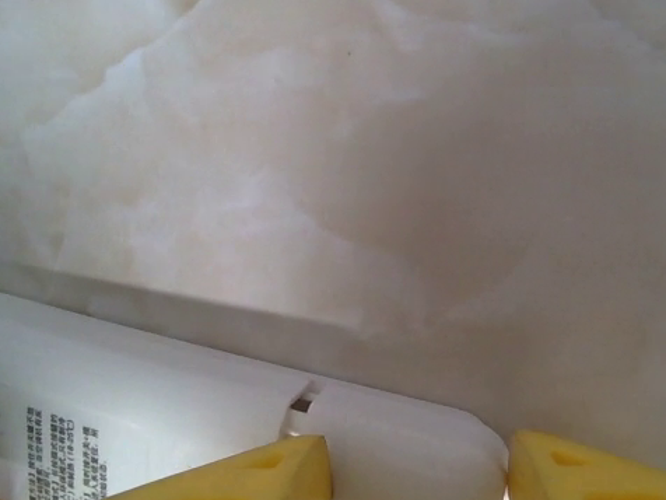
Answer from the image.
- the white plastic battery cover at pixel (88, 408) horizontal side vs hand: Left
- lens-to-white plastic battery cover at pixel (88, 408) distance: 4 in
